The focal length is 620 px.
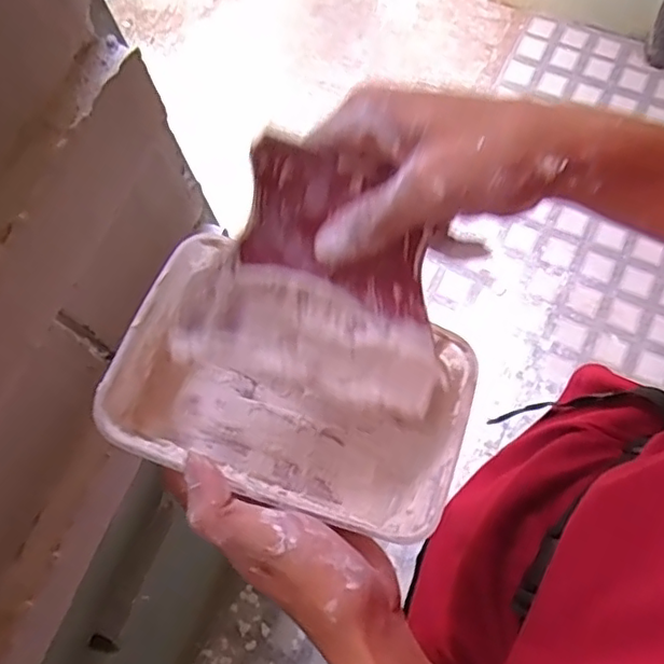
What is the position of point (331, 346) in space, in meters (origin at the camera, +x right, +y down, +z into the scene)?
(0.000, 0.007, 0.293)

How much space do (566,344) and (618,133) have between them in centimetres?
135.6

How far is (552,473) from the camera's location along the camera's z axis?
41.3cm

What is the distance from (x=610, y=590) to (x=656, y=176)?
19.1 cm

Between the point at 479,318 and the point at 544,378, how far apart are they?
0.216 meters

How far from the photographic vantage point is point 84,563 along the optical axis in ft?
2.031

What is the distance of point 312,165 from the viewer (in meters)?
0.274

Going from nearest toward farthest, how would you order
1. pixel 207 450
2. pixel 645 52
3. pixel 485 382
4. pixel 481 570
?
1. pixel 207 450
2. pixel 481 570
3. pixel 485 382
4. pixel 645 52

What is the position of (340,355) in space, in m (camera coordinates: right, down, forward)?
(0.004, 0.011, 0.293)

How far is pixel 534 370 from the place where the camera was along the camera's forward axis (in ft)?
5.038

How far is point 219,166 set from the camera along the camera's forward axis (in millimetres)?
2064

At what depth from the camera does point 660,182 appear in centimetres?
27.5

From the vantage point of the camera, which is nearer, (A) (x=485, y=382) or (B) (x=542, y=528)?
(B) (x=542, y=528)

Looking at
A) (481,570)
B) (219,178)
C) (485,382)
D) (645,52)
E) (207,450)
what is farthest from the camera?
(219,178)

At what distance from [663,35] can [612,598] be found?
1862mm

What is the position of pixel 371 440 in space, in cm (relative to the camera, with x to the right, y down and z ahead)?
(2.1, 5.9, 33.8)

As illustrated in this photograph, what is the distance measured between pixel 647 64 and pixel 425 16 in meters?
0.655

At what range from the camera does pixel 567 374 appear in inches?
59.88

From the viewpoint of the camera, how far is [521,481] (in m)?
0.416

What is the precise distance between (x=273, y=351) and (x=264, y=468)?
0.237 ft

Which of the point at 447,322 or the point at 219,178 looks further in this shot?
the point at 219,178

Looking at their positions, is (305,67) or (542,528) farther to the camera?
(305,67)

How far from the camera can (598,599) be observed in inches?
11.69
